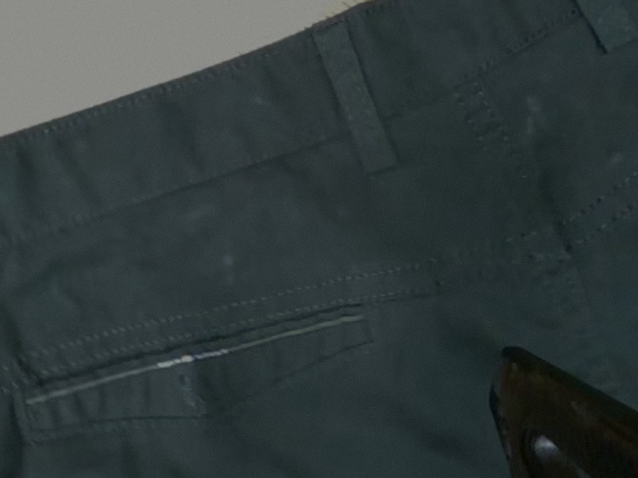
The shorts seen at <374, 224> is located 4.0 inches from the end effector's fingertips.
